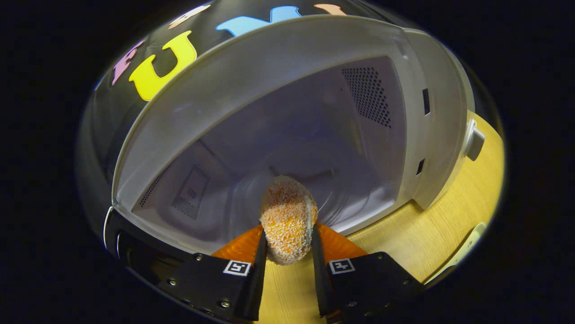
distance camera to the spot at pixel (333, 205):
21.3 cm
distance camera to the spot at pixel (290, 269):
16.5 cm
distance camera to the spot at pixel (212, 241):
16.6 cm
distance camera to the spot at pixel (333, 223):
19.5 cm
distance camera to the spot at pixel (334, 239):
9.8 cm
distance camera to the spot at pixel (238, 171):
33.0 cm
